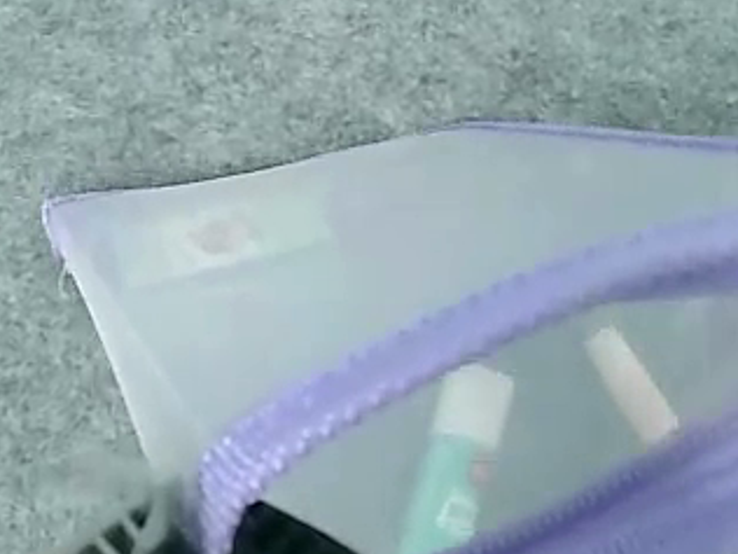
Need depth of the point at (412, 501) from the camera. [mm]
291 millimeters

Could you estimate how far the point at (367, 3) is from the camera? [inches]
13.4 inches

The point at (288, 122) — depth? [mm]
326 millimeters

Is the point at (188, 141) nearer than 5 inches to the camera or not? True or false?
false

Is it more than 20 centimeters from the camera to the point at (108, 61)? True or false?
true

